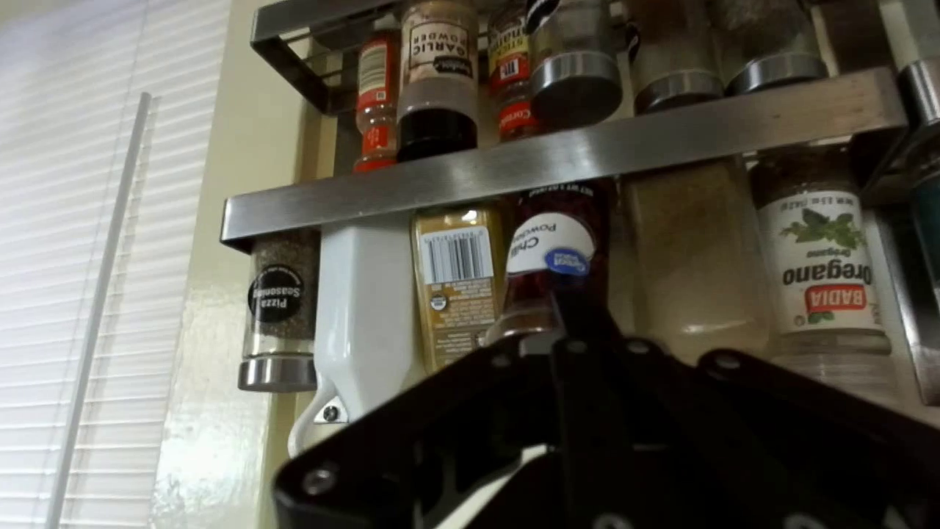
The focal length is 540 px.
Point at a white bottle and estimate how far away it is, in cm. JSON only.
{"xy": [367, 293], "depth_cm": 26.1}
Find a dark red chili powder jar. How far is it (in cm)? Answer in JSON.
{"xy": [546, 235], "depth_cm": 21.2}
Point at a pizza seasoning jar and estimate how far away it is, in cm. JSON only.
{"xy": [282, 302], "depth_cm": 27.7}
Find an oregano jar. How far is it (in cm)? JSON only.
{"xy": [822, 256], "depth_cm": 21.3}
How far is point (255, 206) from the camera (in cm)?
28.1
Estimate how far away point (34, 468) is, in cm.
51.4
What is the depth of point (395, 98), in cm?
31.4
